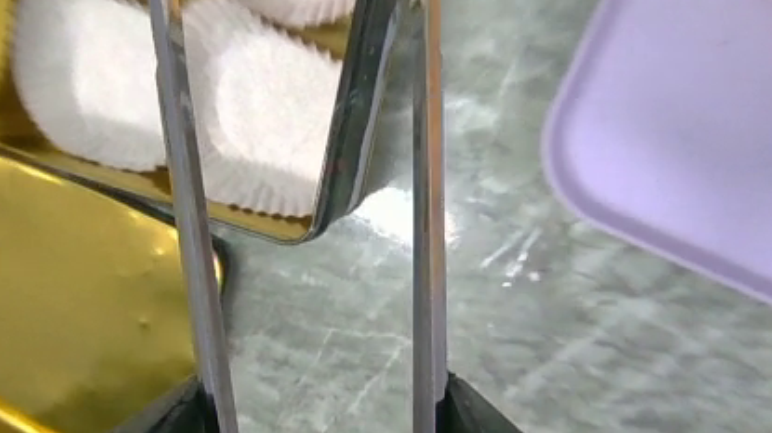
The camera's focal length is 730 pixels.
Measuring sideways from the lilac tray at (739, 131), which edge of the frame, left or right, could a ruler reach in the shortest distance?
right
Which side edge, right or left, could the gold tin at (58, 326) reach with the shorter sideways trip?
left
